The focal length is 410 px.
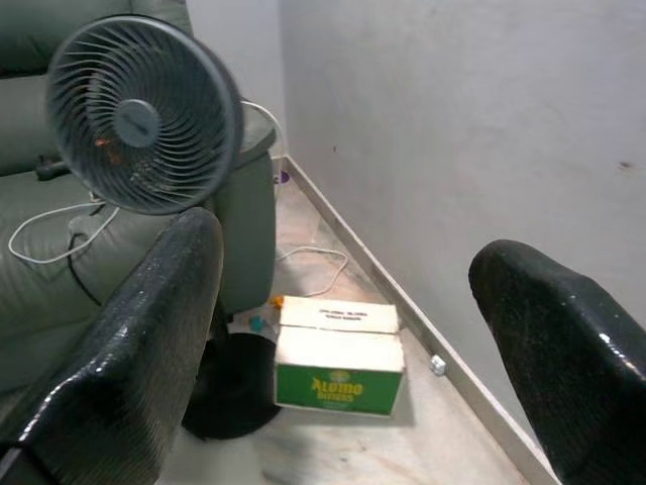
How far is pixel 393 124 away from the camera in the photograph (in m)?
1.036

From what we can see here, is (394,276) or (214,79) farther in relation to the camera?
(394,276)

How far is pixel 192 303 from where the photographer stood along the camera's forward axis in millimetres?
77

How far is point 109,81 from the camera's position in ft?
1.762

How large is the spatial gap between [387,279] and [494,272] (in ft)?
3.812

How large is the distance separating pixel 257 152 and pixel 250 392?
0.565 m

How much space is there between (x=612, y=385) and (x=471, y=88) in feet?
2.633

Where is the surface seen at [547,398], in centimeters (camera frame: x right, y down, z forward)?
(4.0, 2.9, 7.3)

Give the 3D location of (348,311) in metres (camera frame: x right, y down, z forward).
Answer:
(0.063, 0.177, 0.985)

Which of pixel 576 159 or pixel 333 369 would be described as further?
pixel 333 369

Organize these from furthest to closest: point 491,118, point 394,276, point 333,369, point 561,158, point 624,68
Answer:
1. point 394,276
2. point 333,369
3. point 491,118
4. point 561,158
5. point 624,68

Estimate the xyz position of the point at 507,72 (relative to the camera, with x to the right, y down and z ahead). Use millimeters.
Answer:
(310, -277, 686)

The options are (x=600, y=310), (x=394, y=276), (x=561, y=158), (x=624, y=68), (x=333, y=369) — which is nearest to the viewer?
(x=600, y=310)

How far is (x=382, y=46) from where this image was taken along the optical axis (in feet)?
3.273

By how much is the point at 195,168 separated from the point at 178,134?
49 millimetres

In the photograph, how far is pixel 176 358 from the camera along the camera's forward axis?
7.1 centimetres

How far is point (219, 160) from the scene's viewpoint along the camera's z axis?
561mm

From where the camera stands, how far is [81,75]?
0.538 meters

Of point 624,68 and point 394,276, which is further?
point 394,276

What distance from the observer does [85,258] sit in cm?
82.0

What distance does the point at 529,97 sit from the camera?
0.657 metres

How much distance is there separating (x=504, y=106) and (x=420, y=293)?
54.3 cm

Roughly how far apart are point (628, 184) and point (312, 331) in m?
0.645
